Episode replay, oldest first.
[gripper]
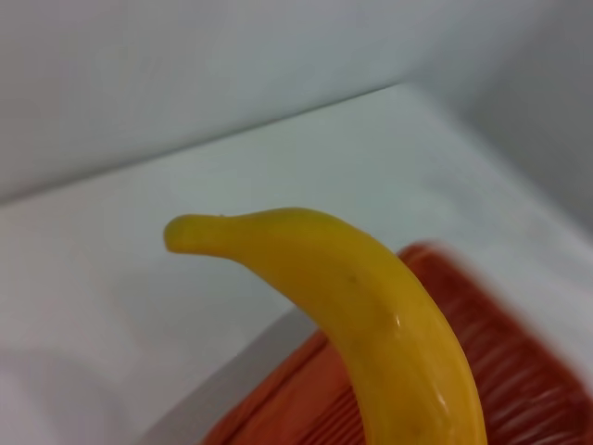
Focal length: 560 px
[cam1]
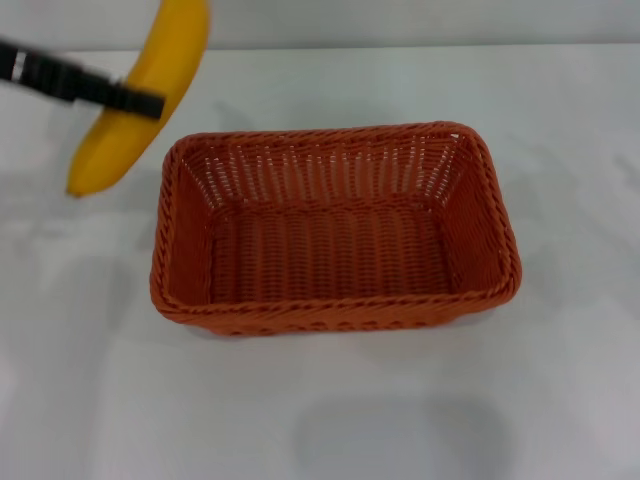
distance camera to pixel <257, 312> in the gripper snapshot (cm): 46.7
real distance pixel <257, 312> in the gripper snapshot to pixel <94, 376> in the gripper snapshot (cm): 13.9
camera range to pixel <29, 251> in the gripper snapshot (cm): 42.5
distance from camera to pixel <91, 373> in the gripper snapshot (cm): 38.0
